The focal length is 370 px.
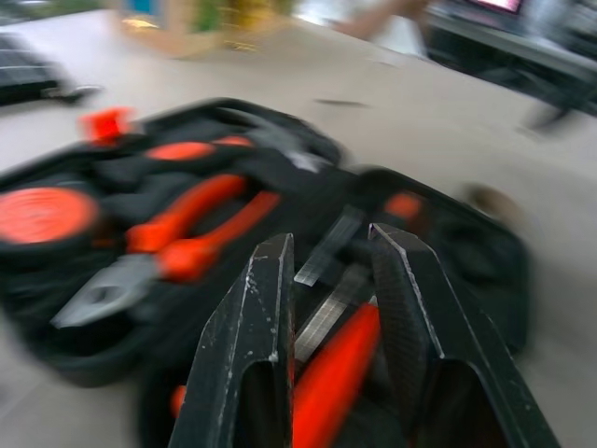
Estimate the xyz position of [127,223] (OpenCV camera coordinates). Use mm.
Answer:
(-95, 0, 200)

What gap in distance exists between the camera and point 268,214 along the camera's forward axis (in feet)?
0.758

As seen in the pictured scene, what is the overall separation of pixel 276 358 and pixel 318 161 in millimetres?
244

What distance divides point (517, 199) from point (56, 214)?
0.366m

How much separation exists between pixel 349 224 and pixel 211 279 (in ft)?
0.322

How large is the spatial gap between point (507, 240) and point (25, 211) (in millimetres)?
301

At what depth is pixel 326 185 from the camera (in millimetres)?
266

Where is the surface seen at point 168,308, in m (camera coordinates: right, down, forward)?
(-0.060, 0.039, 0.167)

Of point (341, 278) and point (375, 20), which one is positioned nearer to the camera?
point (341, 278)

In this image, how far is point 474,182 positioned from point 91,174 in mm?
324

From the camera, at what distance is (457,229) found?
26.6 cm

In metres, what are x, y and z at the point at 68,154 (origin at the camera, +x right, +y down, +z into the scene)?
(-0.152, -0.046, 0.238)

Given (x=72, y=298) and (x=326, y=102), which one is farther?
(x=326, y=102)

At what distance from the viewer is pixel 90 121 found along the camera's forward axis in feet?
0.830

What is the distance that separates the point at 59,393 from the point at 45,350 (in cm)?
1.9

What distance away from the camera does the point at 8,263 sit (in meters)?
0.167

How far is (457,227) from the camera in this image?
0.877 feet

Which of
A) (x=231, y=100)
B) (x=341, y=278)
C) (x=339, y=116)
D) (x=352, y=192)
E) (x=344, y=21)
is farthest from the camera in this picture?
(x=344, y=21)

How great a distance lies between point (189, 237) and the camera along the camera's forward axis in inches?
8.20

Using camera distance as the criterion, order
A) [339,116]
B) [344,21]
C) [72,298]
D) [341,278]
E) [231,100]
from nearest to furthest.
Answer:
1. [72,298]
2. [341,278]
3. [231,100]
4. [339,116]
5. [344,21]

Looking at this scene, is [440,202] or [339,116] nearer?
[440,202]

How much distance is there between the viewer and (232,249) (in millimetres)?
201

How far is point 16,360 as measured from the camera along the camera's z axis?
15.9 cm
